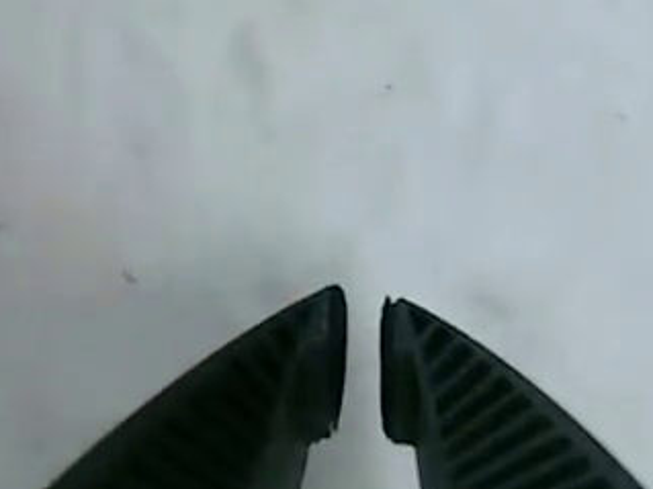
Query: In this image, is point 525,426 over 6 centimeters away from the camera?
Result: yes
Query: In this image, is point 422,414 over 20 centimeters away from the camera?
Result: no
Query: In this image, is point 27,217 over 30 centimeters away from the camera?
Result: no
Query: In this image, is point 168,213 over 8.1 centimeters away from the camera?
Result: yes
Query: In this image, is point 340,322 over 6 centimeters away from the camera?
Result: yes
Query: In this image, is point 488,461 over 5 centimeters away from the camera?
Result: yes
